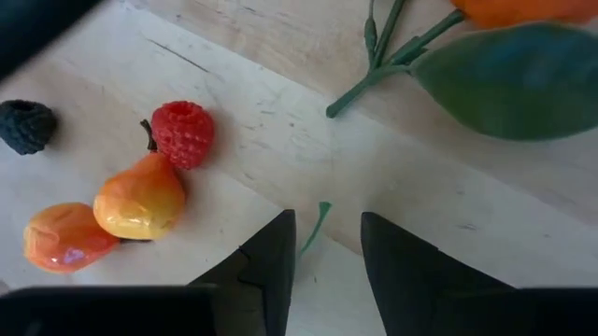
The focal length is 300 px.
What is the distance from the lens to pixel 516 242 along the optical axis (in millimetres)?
94

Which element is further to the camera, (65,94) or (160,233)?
(65,94)

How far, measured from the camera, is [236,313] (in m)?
0.042

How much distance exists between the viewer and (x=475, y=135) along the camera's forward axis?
9.5cm

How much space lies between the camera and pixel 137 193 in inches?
4.32

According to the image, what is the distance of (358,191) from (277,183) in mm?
31

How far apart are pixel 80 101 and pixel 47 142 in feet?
0.104

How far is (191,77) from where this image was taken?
0.419ft

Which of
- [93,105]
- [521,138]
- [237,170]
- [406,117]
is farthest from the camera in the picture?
[93,105]

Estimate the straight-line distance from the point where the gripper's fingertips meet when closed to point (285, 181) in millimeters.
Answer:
23

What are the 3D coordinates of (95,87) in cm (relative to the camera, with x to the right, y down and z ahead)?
(-10.0, -4.0, 14.5)

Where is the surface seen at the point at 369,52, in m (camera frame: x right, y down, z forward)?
(0.023, -0.040, 0.103)

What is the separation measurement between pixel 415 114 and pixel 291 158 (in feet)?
0.153

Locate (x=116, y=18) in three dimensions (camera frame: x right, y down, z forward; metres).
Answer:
(-0.086, -0.071, 0.139)

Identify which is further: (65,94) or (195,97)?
(65,94)

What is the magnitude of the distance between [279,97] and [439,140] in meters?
0.059

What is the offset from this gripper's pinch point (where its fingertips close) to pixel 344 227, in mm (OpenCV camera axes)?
(5, 2, 1)

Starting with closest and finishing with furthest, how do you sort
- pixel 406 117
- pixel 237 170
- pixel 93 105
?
pixel 406 117, pixel 237 170, pixel 93 105

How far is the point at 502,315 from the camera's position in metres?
0.043

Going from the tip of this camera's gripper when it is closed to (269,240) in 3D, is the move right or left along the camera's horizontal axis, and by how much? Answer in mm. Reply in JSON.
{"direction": "left", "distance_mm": 19}

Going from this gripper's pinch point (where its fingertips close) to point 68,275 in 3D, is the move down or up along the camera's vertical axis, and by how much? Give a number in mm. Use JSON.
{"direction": "down", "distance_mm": 37}

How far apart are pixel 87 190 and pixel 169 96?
0.225 feet

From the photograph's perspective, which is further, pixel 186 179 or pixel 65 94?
pixel 65 94

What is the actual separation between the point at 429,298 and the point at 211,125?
9.3 centimetres

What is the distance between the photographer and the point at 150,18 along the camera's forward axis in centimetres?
13.3

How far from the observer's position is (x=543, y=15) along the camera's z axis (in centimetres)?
6.4

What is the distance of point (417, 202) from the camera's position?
102 mm
